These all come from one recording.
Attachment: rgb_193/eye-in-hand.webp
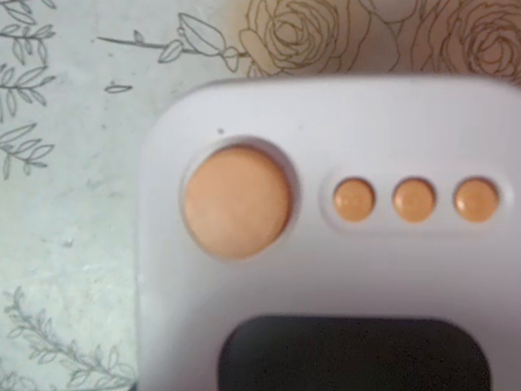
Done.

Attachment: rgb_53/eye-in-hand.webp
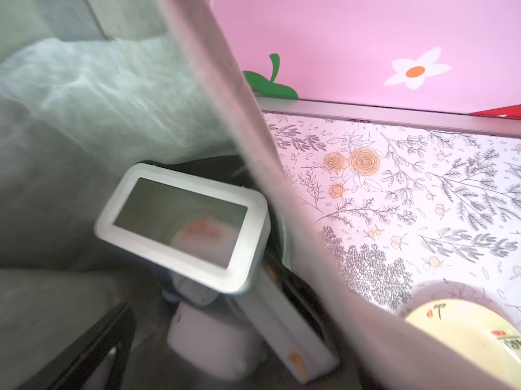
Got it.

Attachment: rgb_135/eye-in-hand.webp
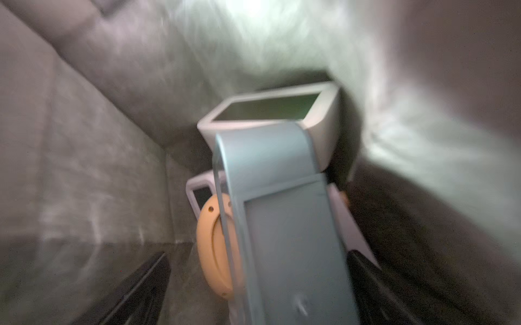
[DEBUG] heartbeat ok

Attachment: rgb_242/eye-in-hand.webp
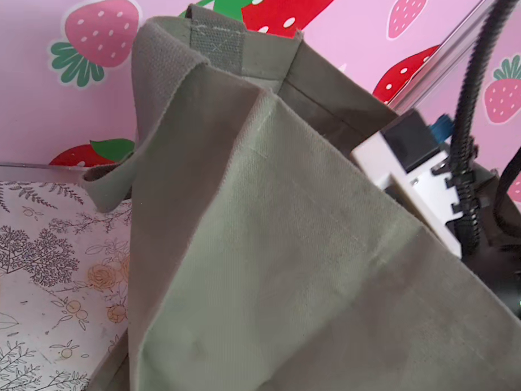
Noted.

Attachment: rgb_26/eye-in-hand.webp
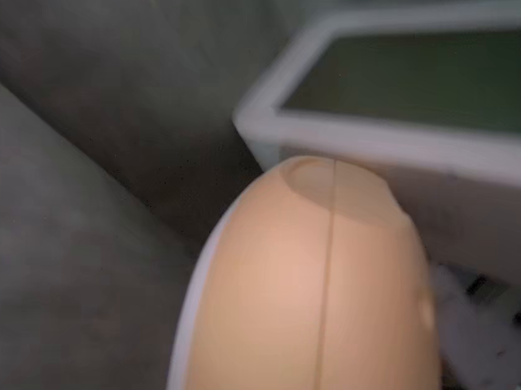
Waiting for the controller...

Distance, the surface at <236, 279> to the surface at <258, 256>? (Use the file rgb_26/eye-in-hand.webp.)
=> 0.5cm.
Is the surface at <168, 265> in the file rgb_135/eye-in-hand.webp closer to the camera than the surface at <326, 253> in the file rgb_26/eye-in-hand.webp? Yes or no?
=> No.
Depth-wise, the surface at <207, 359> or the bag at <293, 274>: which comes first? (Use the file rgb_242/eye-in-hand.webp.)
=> The bag at <293, 274>.
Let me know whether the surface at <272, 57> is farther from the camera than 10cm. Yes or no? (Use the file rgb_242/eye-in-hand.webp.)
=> Yes.
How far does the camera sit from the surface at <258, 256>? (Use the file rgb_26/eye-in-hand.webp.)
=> 6.8cm.
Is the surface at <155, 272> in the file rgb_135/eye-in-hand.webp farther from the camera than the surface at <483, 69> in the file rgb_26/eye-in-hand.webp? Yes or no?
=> No.
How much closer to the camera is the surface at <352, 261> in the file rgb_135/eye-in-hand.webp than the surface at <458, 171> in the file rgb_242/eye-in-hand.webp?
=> 9.4cm.
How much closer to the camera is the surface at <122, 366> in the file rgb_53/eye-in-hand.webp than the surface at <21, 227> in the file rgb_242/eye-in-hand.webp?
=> 27.7cm.
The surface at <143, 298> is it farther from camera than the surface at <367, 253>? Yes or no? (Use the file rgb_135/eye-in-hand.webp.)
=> No.
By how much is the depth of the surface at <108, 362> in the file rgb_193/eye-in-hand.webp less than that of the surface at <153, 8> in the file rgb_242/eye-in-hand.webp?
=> 24.5cm.
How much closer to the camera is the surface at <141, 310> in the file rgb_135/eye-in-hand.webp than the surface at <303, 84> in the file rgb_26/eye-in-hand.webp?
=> 5.5cm.
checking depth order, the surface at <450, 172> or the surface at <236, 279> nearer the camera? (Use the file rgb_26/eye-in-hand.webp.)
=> The surface at <236, 279>.
